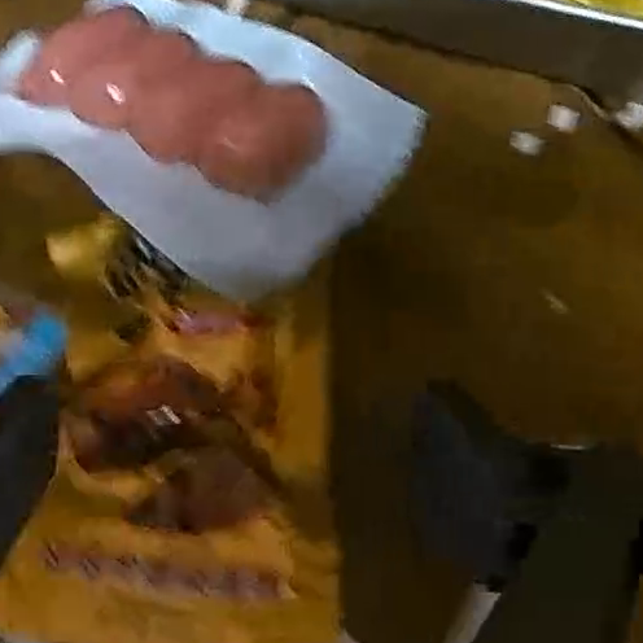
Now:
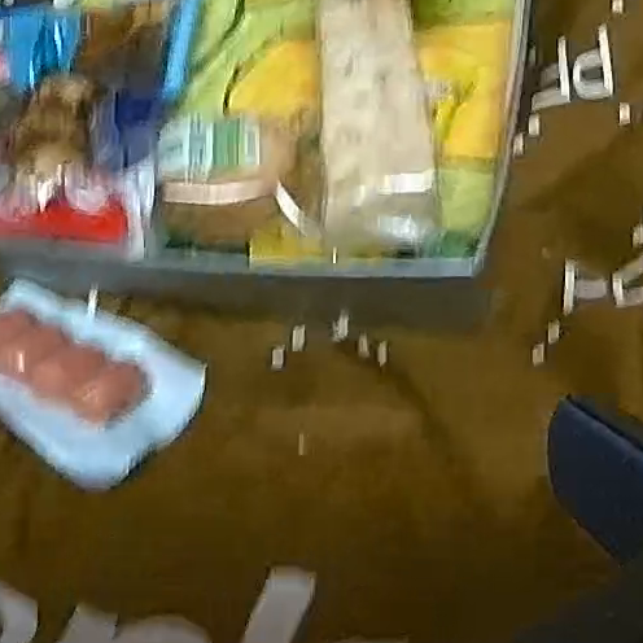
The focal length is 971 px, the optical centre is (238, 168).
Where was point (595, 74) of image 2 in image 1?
out of view
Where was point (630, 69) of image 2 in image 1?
out of view
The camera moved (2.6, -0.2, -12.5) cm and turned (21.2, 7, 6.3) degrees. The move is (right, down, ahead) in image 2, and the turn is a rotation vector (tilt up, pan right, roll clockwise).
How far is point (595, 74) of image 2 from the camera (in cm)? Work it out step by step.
In image 1: out of view, so can't triangulate
Depth ≈ 34.4 cm
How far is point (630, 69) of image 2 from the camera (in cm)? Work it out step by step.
In image 1: out of view, so can't triangulate
Depth ≈ 34.2 cm
